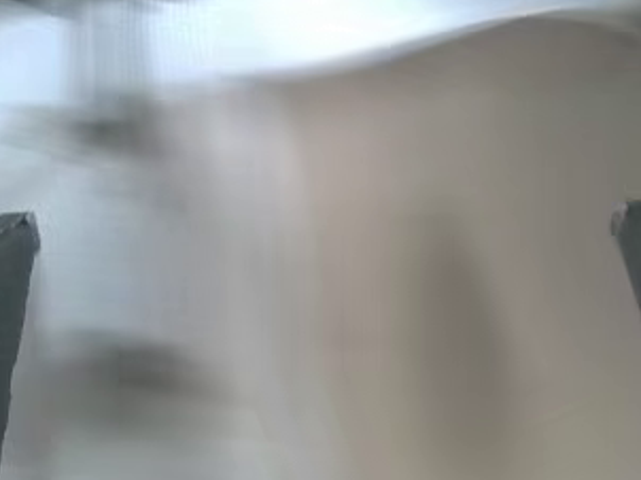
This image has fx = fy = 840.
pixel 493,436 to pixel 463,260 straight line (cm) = 3.3
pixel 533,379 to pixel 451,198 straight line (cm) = 3.7
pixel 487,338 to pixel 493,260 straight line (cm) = 1.5
